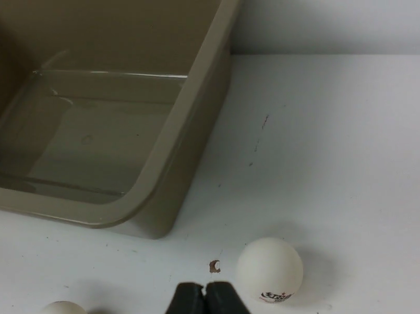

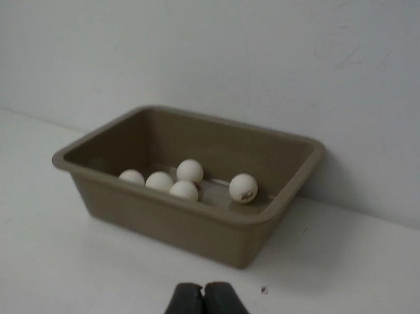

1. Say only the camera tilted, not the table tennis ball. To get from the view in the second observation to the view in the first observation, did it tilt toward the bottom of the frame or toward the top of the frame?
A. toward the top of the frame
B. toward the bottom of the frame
A
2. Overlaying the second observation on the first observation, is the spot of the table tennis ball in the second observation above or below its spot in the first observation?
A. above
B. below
A
